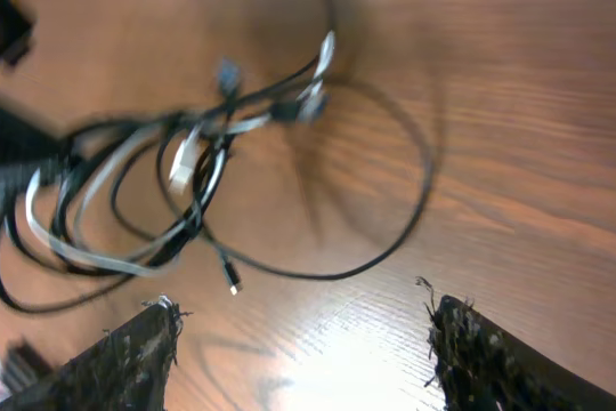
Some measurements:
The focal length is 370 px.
If we only count the gripper's forward direction, how far is the white plug at (187, 153) from the fingertips? 11.1 centimeters.
pointing at the white plug at (187, 153): required horizontal and vertical move Left by 5.4 centimeters, then up by 1.6 centimeters.
